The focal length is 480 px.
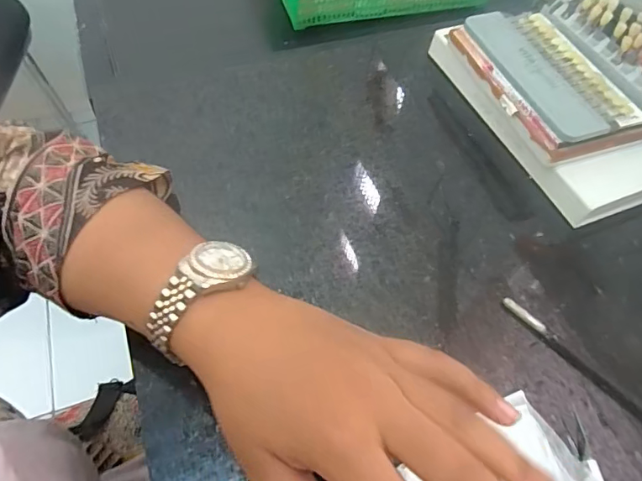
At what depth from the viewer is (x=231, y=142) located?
1.253 feet

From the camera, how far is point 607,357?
1.003ft

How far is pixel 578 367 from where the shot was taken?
30.1 centimetres

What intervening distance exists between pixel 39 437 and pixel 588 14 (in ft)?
1.610

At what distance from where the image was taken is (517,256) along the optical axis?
1.126 ft

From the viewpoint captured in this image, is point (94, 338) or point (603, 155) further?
point (94, 338)

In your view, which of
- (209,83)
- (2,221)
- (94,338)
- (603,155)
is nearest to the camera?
(2,221)

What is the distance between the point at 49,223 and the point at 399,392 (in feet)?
0.661

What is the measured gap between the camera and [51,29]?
1.041m

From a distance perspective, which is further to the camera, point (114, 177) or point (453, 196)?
point (453, 196)

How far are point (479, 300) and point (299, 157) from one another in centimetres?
17.1

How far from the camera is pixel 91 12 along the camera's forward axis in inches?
22.77

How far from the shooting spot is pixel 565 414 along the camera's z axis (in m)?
0.286

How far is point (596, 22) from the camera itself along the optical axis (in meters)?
0.393

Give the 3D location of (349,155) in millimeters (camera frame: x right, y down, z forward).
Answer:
(24, -69, 384)

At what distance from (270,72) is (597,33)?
286 millimetres

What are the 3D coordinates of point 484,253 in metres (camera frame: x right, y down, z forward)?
(0.116, 0.008, 0.343)

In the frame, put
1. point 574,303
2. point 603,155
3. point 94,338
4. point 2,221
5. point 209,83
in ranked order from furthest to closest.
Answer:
point 94,338 → point 209,83 → point 603,155 → point 574,303 → point 2,221

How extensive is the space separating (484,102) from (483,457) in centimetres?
30.6

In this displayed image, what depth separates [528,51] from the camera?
0.383 m

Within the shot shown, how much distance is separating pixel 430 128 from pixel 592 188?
13.3cm

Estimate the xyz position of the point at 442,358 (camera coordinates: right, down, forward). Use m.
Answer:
(0.054, 0.052, 0.219)

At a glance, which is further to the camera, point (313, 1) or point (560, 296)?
point (313, 1)
